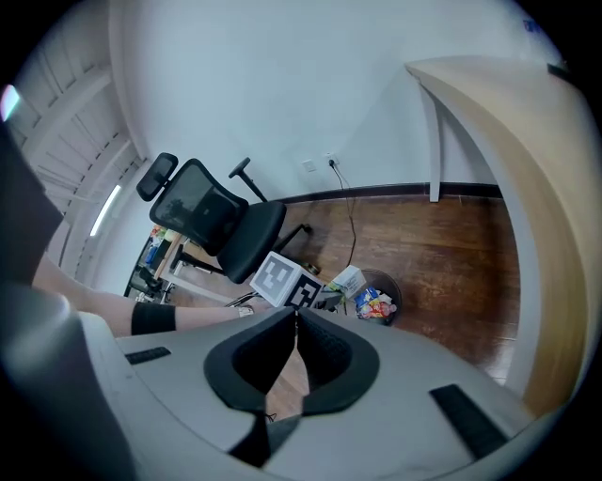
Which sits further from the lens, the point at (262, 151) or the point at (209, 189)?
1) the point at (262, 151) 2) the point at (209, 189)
1) the point at (262, 151)
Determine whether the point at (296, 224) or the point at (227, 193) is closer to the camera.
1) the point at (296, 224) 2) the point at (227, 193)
2) the point at (227, 193)
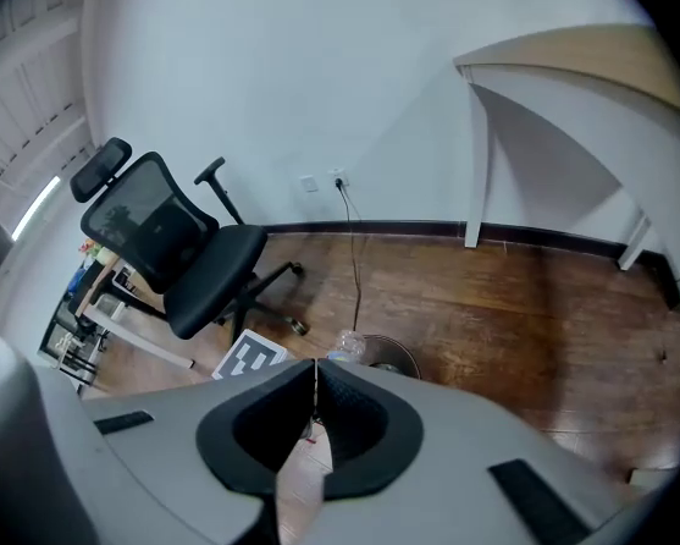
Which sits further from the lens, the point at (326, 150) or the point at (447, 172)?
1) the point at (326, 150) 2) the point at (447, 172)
1) the point at (326, 150)
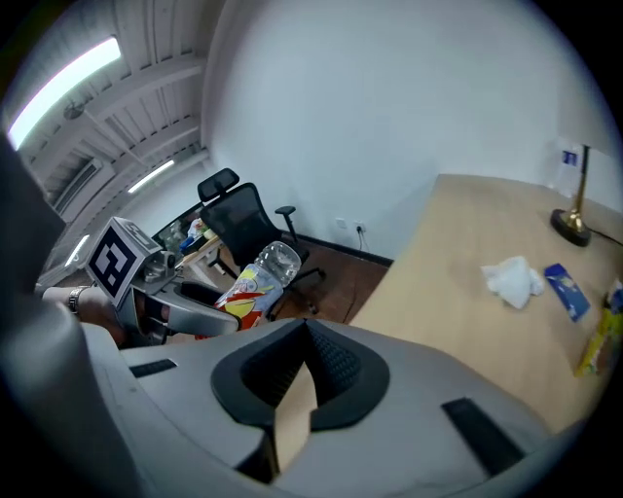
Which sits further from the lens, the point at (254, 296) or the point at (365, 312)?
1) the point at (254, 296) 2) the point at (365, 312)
2) the point at (365, 312)
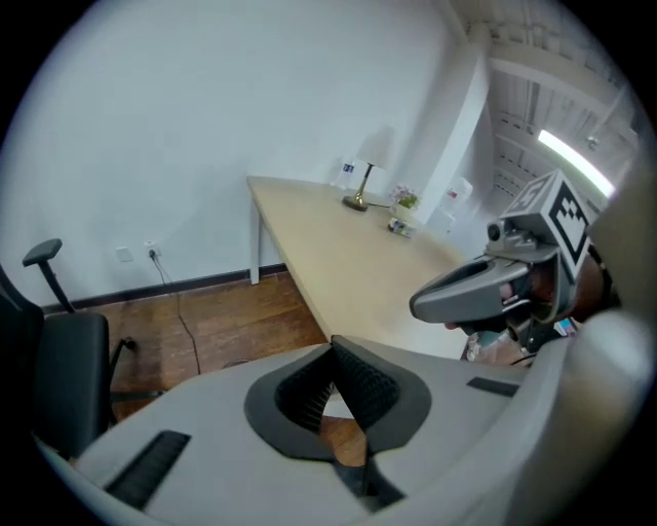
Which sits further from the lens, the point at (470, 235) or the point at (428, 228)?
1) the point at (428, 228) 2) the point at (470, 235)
2) the point at (470, 235)
